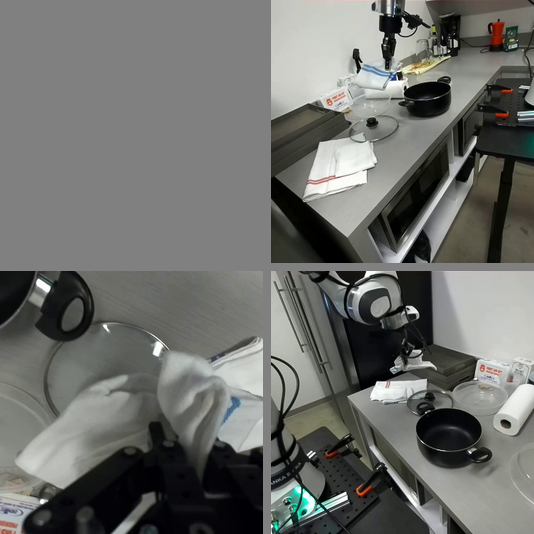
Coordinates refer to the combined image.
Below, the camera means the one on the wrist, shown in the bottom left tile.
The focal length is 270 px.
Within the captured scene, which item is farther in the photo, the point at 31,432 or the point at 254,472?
the point at 31,432

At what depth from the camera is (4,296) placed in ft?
1.26

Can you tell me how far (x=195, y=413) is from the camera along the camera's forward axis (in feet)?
0.46

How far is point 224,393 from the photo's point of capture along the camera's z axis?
0.14 meters

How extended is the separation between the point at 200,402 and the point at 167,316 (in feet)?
1.03

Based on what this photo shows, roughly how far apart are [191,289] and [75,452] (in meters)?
0.33

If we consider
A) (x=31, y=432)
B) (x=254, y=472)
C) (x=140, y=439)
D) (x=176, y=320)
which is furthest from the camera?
(x=31, y=432)

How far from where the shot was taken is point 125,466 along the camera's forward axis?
0.11 m

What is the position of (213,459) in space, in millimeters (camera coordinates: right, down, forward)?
(37, 25, 120)

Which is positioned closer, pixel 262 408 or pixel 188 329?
pixel 262 408

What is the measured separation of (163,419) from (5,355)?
0.37 meters

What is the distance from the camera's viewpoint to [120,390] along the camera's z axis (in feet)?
0.60

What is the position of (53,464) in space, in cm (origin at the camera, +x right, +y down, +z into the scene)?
(-5.3, 4.2, 18.2)

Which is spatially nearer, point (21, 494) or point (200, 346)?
point (200, 346)

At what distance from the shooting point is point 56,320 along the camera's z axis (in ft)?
1.10

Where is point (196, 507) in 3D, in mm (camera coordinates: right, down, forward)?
(20, 32, 81)

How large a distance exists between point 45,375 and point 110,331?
139mm

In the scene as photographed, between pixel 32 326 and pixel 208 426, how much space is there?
37.0 centimetres

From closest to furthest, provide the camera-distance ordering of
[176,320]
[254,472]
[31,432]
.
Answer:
[254,472] < [176,320] < [31,432]

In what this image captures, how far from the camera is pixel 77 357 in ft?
1.48

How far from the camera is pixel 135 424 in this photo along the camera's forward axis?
0.18m

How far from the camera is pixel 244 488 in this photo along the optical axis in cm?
9.3
